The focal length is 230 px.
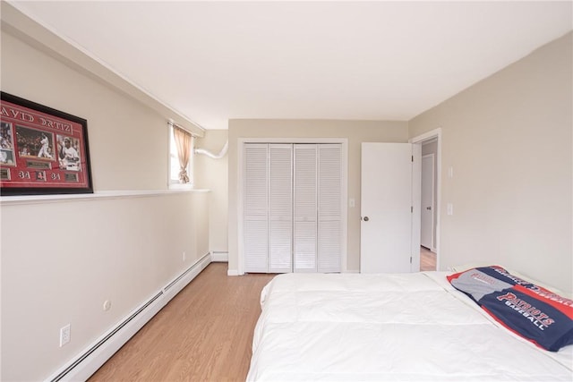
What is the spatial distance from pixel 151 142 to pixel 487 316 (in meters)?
3.39

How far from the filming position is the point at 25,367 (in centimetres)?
133

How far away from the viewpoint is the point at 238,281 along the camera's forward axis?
3.39 m

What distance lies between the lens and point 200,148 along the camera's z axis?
4.10m

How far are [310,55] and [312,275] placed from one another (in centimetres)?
180

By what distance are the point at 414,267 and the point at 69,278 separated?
387 centimetres

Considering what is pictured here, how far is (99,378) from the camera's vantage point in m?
1.70

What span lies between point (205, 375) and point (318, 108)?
294 cm

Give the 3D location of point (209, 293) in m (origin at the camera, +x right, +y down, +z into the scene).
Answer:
(-0.99, 1.34, 3.02)

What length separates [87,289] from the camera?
1.75 metres

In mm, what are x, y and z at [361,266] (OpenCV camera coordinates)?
(1103, 1110, 3426)

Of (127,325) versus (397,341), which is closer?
(397,341)

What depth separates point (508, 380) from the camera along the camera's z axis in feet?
3.00

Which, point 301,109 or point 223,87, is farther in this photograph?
point 301,109

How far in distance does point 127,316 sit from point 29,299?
3.15ft

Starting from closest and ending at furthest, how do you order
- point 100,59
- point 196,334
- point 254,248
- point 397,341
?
1. point 397,341
2. point 100,59
3. point 196,334
4. point 254,248

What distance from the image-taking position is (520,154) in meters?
1.77

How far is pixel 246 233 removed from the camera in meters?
3.61

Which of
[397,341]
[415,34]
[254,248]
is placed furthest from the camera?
[254,248]

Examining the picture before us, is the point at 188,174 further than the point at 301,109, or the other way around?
the point at 188,174

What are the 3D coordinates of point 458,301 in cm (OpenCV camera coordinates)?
(115, 73, 154)

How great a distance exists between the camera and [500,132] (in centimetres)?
194

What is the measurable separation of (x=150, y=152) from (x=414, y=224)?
12.1 feet
